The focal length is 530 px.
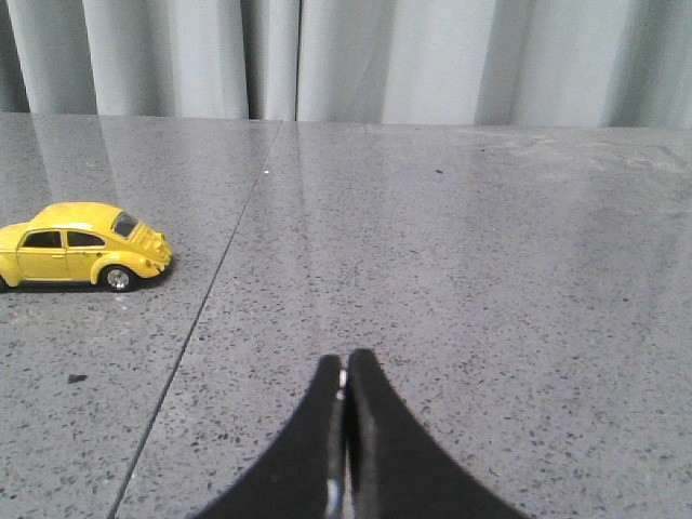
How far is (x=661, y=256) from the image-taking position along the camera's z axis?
35.9 cm

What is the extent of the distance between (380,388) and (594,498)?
0.137 metres

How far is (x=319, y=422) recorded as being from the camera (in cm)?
8.5

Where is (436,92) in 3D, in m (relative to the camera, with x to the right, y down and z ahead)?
(0.118, -0.194, 0.672)

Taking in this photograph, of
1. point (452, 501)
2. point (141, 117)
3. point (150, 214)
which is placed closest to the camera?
point (452, 501)

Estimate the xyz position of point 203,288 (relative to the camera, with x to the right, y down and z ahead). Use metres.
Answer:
(-0.080, 0.024, 0.307)

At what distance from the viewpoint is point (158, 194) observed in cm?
43.9

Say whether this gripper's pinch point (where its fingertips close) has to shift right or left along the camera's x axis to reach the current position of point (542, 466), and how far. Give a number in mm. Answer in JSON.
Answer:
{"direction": "right", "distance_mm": 71}

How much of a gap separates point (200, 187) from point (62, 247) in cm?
17.4

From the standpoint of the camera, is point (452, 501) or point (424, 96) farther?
point (424, 96)

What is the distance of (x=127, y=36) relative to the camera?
25.36 inches

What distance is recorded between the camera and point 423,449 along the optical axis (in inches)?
3.03

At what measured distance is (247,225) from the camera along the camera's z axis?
0.388 metres

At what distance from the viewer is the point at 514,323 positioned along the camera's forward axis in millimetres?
283

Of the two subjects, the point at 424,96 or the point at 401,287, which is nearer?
the point at 401,287

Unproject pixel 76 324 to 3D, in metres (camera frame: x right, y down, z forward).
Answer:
(-0.135, 0.040, 0.273)

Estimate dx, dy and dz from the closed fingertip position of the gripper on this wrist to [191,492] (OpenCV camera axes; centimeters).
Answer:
(-5.5, 5.3, 6.9)

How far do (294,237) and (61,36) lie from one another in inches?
19.46

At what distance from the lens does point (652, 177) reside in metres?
0.509

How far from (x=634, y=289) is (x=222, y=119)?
51.6cm

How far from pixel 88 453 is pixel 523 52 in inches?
25.14

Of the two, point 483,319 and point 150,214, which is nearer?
point 483,319

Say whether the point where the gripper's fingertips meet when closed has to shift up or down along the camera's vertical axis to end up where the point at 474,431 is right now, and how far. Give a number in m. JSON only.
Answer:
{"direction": "down", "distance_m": 0.042}

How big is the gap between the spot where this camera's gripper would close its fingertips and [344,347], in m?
0.145

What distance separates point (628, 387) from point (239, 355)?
0.583 ft

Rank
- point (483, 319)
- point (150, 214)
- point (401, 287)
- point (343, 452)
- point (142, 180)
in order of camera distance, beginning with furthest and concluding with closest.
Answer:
point (142, 180) → point (150, 214) → point (401, 287) → point (483, 319) → point (343, 452)

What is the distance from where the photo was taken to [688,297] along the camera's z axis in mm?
311
